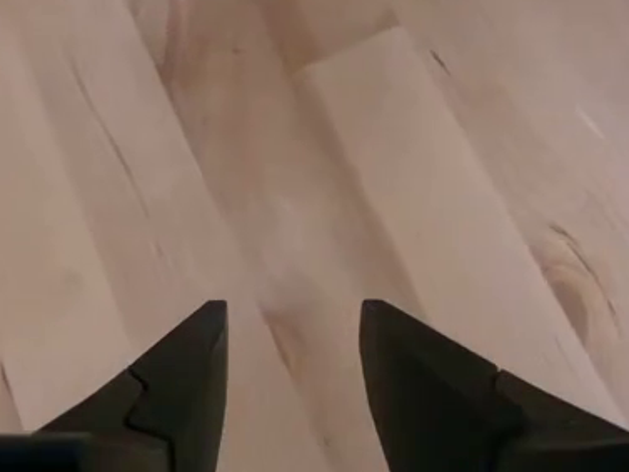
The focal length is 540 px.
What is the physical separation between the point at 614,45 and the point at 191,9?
163 mm

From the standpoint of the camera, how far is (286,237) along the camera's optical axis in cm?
19.7

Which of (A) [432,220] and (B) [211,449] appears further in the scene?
(A) [432,220]

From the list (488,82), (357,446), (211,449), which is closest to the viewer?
(211,449)

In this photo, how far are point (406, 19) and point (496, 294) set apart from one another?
11.0cm

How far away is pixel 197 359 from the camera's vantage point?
0.247 feet

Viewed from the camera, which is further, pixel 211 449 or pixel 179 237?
pixel 179 237

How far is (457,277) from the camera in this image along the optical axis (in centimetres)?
19.6

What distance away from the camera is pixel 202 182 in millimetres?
201

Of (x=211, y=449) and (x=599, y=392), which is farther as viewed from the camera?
(x=599, y=392)

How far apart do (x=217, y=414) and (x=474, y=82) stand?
16.8cm

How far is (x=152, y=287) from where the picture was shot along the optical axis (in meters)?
0.193

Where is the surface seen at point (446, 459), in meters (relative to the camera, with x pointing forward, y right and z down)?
(0.075, 0.017, 0.030)

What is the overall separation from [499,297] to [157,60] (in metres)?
0.156

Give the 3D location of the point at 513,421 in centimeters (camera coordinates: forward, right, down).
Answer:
(6.4, 2.2, 2.1)

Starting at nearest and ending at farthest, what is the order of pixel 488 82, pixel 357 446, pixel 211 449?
pixel 211 449, pixel 357 446, pixel 488 82

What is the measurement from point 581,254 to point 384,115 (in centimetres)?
8.4

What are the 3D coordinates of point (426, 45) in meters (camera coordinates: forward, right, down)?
(0.212, 0.042, -0.073)

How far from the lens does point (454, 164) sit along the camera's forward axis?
20.4 cm

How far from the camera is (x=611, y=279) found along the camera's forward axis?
0.648 ft

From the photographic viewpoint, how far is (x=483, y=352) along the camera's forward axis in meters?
0.192

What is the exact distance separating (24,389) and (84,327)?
0.100 feet

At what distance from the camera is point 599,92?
0.210m
